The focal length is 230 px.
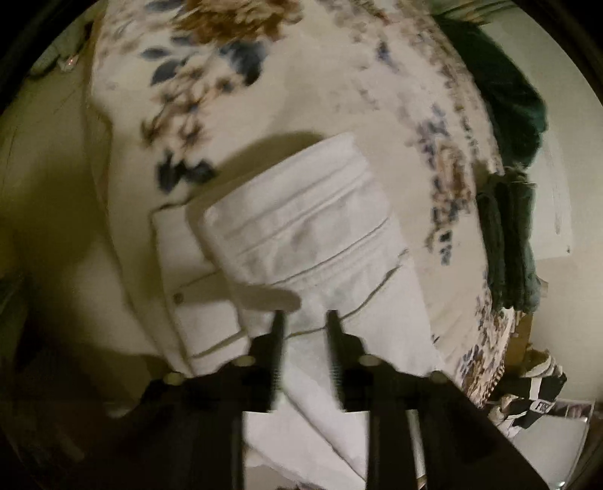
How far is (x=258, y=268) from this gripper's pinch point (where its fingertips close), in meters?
0.041

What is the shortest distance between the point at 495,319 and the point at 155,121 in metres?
0.740

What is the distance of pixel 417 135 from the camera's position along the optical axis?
239mm

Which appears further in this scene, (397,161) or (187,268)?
(397,161)

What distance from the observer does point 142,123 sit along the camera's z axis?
0.382 feet

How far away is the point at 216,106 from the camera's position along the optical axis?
145 mm

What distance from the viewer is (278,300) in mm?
143

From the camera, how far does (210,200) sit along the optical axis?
139 millimetres

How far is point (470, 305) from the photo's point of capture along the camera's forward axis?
328 mm

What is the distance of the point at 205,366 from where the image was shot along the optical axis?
135 millimetres

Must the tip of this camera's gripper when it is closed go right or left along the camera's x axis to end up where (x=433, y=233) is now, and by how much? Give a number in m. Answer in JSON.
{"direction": "right", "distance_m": 0.157}

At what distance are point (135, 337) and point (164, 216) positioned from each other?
0.294ft

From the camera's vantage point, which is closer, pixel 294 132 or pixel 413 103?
pixel 294 132

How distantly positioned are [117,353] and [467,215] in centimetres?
48.0

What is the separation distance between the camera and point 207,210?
13.0 centimetres

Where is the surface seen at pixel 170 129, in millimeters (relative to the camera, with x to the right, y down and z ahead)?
(-99, -95, 129)

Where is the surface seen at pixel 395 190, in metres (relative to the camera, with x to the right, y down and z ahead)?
(0.093, -0.070, 0.218)

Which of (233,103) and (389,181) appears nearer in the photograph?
(233,103)

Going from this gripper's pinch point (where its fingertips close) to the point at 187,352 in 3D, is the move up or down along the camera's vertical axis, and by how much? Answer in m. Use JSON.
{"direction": "down", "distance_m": 0.032}

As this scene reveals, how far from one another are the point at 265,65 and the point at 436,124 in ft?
0.881

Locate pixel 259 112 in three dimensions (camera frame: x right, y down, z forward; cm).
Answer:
(-3.7, -12.1, 16.0)

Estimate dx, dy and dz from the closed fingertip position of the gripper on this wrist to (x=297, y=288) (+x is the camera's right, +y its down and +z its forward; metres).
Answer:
(-0.005, -0.015, 0.016)

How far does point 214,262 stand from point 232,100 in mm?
132

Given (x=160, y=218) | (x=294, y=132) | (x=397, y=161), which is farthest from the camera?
(x=397, y=161)

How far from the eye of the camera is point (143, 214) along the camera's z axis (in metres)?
0.126

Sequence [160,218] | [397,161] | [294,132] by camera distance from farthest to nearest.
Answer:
[397,161]
[294,132]
[160,218]

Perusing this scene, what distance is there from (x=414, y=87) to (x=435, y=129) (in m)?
0.074
